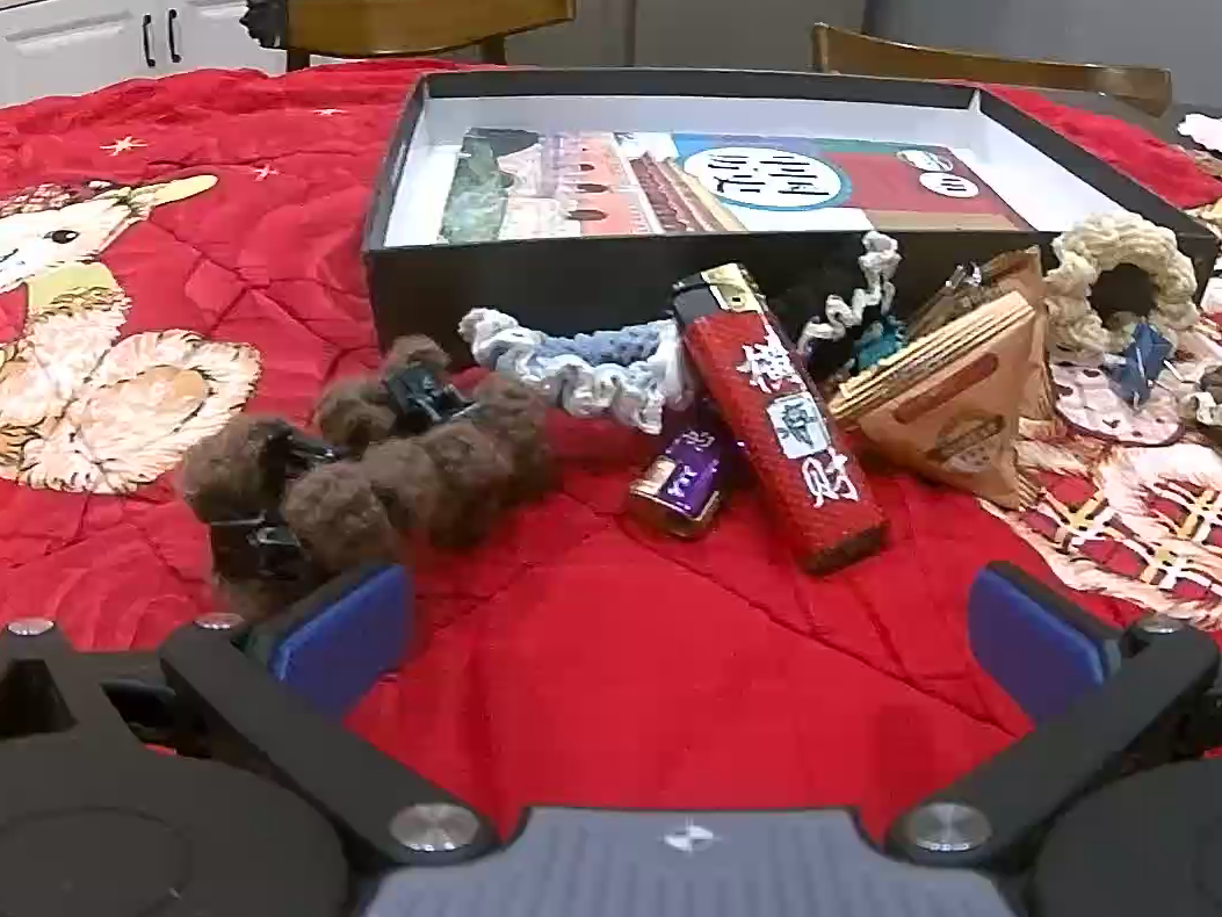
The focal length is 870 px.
(1) Which one is deeper in the image, the shallow black cardboard box or the red rectangular lighter?
A) the red rectangular lighter
B) the shallow black cardboard box
Solution: B
(2) The red rectangular lighter — how wide is it in reality?
A) 0.9in
B) 0.5in
Solution: A
